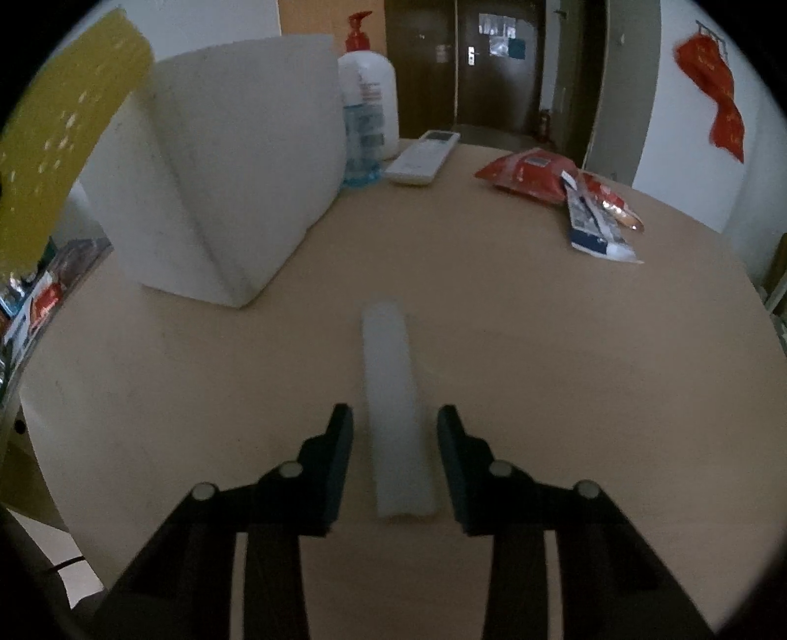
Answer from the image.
A grasp on the white foam strip at pixel (393, 408) requires a jaw opening of about 24 millimeters.
The estimated distance from the pump bottle at pixel (378, 76) to the white foam strip at pixel (393, 408) is 331 millimeters.
Of the white foam strip at pixel (393, 408) and the pump bottle at pixel (378, 76), the one in front from the camera's view is the white foam strip.
Of the white remote at pixel (423, 156) and the round wooden table at pixel (590, 369), the shallower in depth is the round wooden table.
The depth of the blue-white wrapper at pixel (594, 230) is 202 millimeters.
